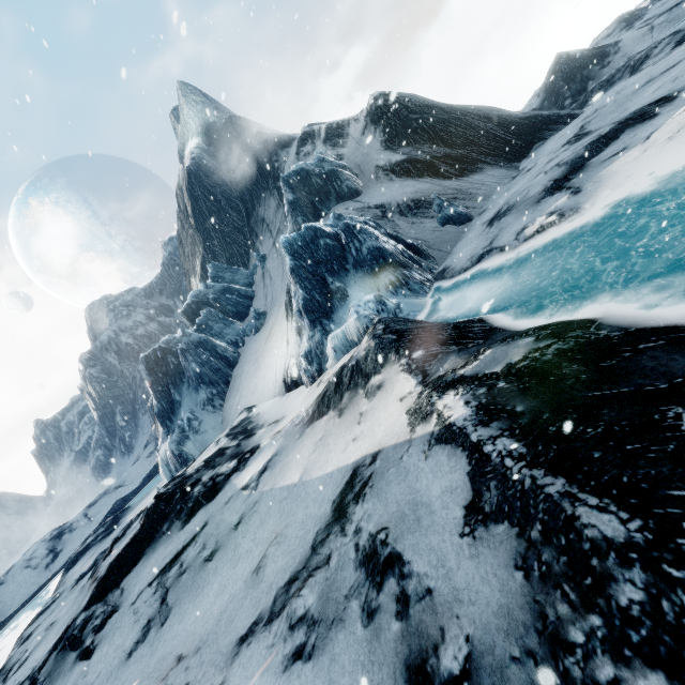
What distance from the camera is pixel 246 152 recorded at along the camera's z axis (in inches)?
1487

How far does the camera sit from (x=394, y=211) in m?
19.7

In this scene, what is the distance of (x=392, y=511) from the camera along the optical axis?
3803mm

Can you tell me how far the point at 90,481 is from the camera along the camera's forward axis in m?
59.9

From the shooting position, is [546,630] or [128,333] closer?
[546,630]

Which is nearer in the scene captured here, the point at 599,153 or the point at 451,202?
the point at 599,153

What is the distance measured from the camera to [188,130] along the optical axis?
45.1 m

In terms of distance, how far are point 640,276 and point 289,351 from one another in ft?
46.5

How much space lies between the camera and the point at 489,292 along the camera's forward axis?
32.0 ft

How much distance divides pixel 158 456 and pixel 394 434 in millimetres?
21953

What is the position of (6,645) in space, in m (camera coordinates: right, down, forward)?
(-19.10, 17.28, 19.50)

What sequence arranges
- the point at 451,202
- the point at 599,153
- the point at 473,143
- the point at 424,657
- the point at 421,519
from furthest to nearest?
the point at 473,143 > the point at 451,202 > the point at 599,153 > the point at 421,519 > the point at 424,657

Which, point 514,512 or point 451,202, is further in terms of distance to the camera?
point 451,202

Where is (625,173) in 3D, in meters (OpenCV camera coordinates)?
(7.24, -4.31, 8.76)

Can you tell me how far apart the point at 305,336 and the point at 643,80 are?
59.6ft

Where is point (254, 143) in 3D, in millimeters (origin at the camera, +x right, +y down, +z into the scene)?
(-9475, -21304, 36750)

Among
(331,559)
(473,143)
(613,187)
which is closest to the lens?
(331,559)

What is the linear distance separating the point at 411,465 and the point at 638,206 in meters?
7.88

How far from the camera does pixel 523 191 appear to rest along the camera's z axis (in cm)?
1297

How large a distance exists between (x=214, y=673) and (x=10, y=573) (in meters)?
42.7

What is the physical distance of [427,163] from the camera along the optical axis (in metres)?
21.2

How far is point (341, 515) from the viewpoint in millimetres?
4676

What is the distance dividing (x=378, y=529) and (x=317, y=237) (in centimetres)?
1572
